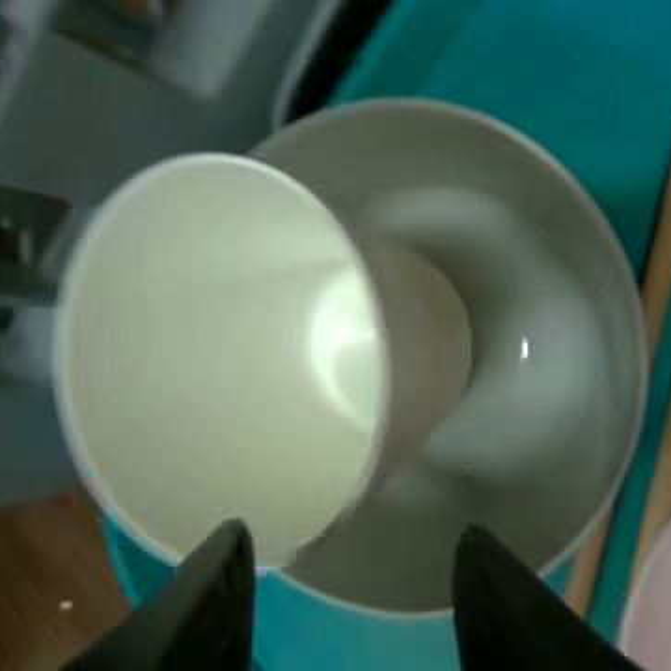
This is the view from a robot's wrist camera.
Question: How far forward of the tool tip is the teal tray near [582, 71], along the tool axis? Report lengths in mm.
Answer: 103 mm

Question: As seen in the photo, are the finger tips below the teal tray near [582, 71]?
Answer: Yes

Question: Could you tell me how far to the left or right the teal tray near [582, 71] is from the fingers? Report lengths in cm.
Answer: Right 6.1 cm

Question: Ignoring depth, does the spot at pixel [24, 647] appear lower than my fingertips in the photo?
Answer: Yes

